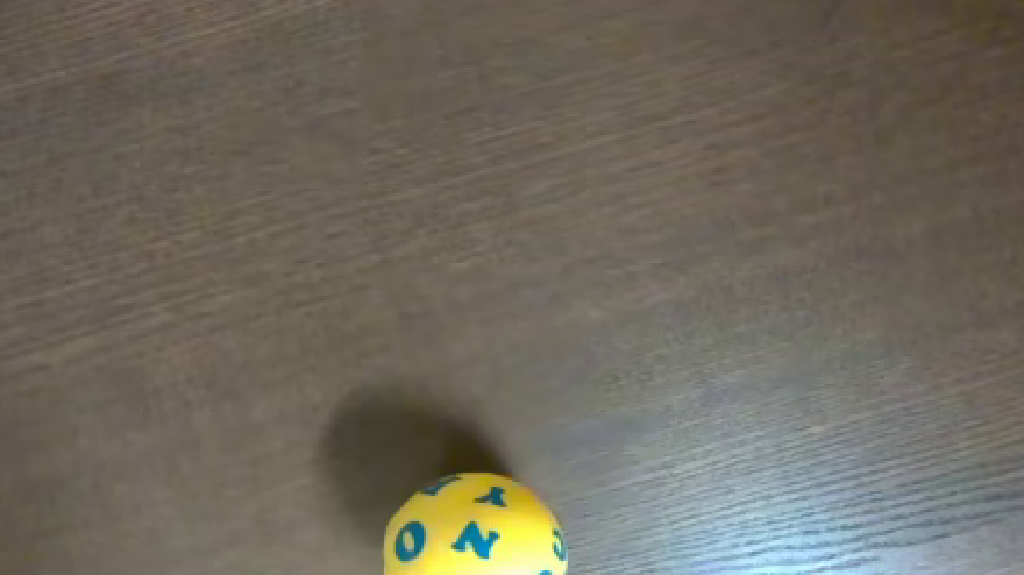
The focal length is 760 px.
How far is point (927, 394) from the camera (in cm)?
31.5
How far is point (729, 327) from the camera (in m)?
0.306
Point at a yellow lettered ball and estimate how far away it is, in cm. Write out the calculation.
Pixel: (475, 564)
Opposite edges: (385, 566), (566, 566)
Span in the image = 566 − 385 = 181 px
Actual span ≈ 6.2 cm
Depth = focal length × actual span / span in the image = 760 × 6.2 / 181 = 26.0 cm
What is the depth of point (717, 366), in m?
0.308
